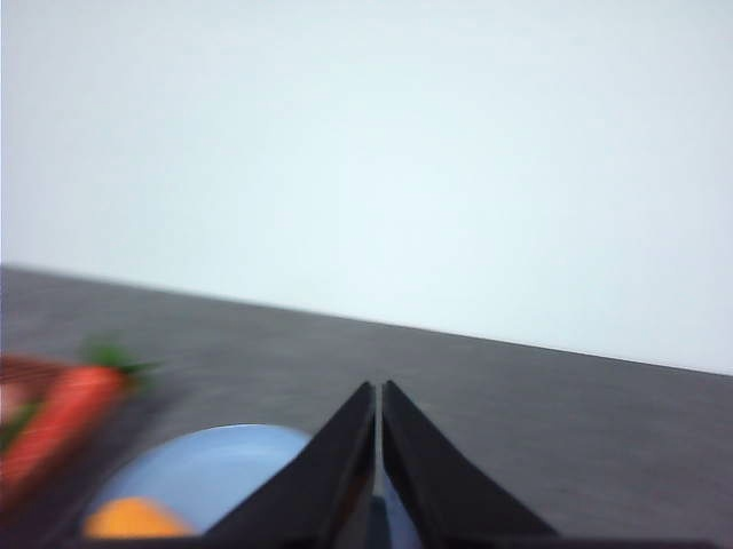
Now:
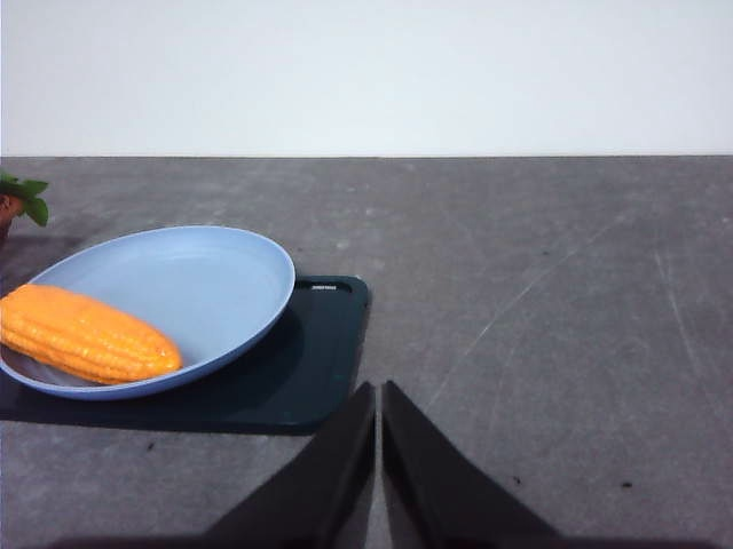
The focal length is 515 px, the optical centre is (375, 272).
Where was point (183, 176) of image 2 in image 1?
[257, 333]
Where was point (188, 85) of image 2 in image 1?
[273, 251]
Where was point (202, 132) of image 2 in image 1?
[278, 289]
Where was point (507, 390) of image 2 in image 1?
out of view
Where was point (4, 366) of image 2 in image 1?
out of view
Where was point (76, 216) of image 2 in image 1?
[164, 374]
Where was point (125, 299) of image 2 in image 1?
[201, 496]
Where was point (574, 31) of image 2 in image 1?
[621, 255]
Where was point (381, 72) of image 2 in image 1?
[443, 264]
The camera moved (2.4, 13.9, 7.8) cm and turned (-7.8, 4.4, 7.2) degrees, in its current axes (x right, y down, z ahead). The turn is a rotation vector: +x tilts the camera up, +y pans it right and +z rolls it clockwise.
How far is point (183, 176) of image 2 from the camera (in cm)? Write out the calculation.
Same point in image 1: (257, 333)
Lens distortion: small
Without the rotation = (257, 333) rotated by (7.8, -4.4, -7.2) degrees = (220, 280)
Parallax in y = 280 - 176 = 104 px
Pixels from centre = 280 - 272 = 8 px
Depth = (focal length * move down - pixels from centre * move ahead) / parallax = (515 * 13.9 - 8 * 7.8) / 104 = (7158.5 - 62.4) / 104 = 7096.1 / 104 = 68.2 cm
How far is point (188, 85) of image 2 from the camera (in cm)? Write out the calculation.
Same point in image 1: (273, 251)
Lens distortion: small
Without the rotation = (273, 251) rotated by (7.8, -4.4, -7.2) degrees = (223, 195)
Parallax in y = 195 - 85 = 110 px
Pixels from centre = 195 - 272 = -77 px
Depth = (focal length * move down - pixels from centre * move ahead) / parallax = (515 * 13.9 - (-77) * 7.8) / 110 = (7158.5 - (-600.6)) / 110 = 7759.1 / 110 = 70.5 cm
